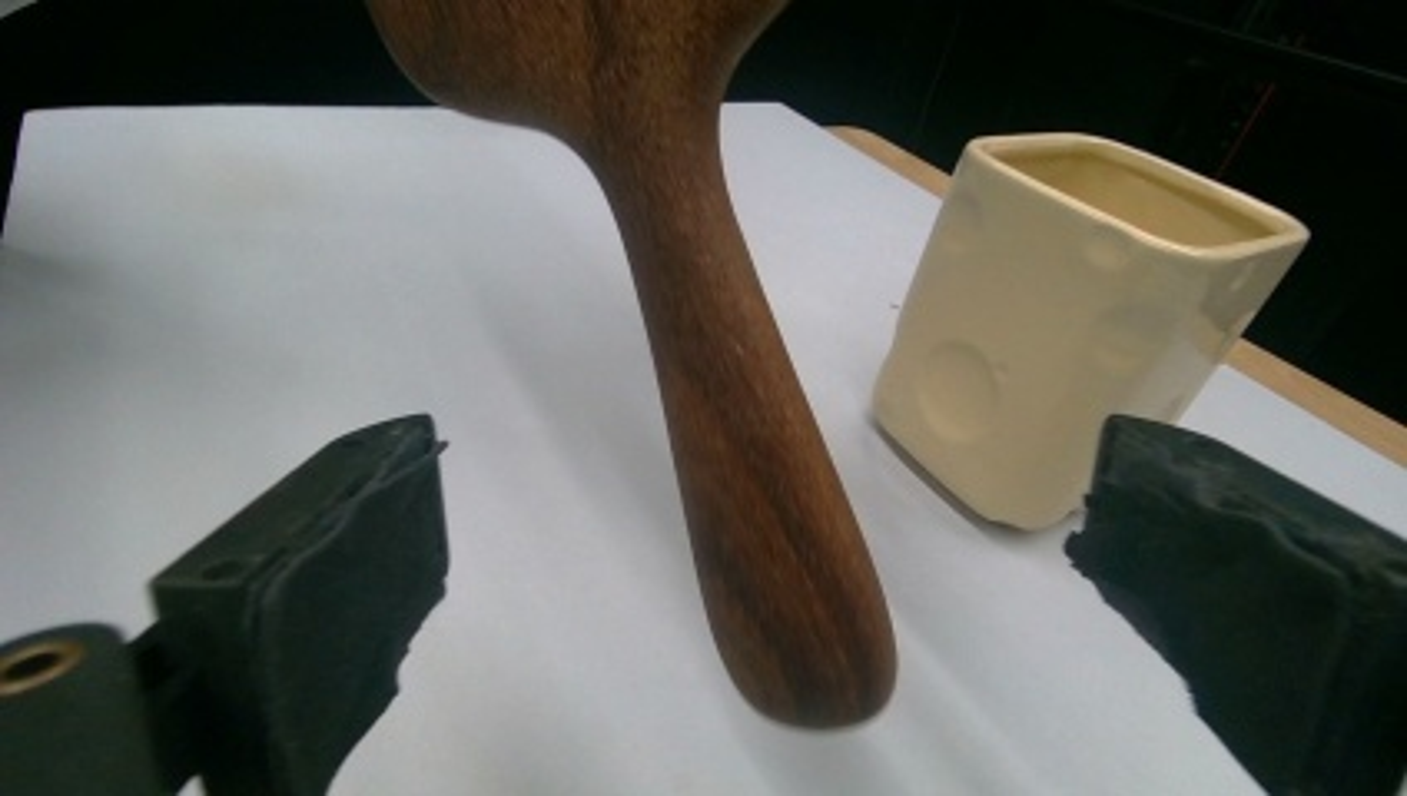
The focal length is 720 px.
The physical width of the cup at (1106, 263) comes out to 9.6 cm.
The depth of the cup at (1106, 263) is 18.6 cm.
